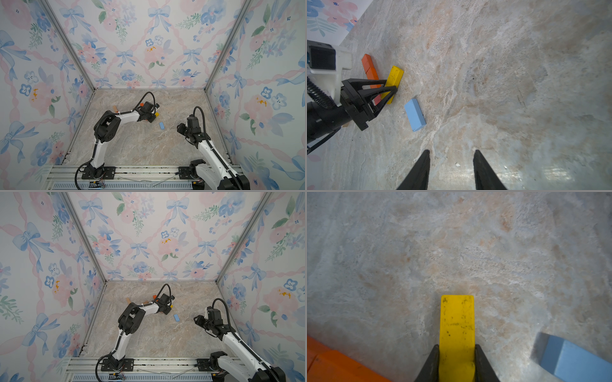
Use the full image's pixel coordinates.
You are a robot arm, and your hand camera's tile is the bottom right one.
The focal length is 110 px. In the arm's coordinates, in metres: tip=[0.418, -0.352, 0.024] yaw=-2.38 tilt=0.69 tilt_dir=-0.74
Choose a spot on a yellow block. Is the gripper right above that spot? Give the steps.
Yellow block: at (457, 320)
Going straight down, the gripper lands at: (457, 349)
Error right in the picture ≈ 0.000 m
Error up in the picture ≈ 0.023 m
Picture right, in the arm's axes = (cos(yaw), sin(yaw)) = (cos(-2.38), sin(-2.38)) = (-0.724, -0.690)
Picture up, in the arm's axes = (-sin(yaw), cos(yaw)) = (0.690, -0.724)
Move = error right × picture right + error up × picture up = 0.000 × (-0.724, -0.690) + 0.023 × (0.690, -0.724) = (0.016, -0.017) m
New position = tip + move = (0.418, -0.352) + (0.016, -0.017) = (0.434, -0.369) m
Length of the move = √(0.016² + (-0.017)²) = 0.023 m
Lined up (within 0.02 m)? 0.023 ≥ 0.02, so no
